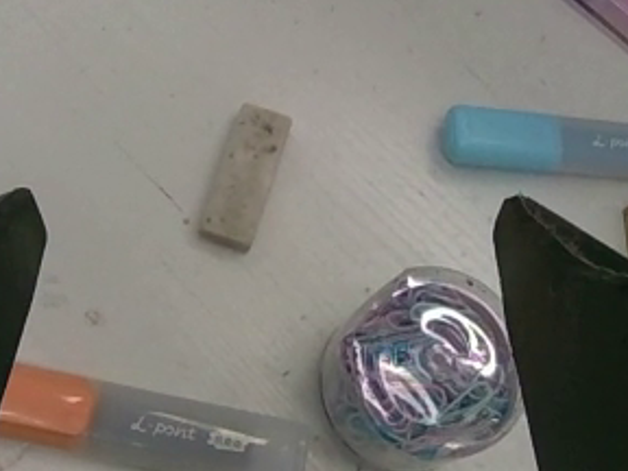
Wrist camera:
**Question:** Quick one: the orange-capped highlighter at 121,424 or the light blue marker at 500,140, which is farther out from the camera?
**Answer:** light blue marker

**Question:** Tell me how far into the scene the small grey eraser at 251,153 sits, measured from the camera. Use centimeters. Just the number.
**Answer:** 32.6

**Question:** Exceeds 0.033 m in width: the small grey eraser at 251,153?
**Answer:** nope

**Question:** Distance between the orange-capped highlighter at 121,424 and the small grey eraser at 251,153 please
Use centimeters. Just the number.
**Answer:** 10.7

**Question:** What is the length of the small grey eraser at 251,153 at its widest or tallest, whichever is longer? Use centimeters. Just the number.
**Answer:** 5.5

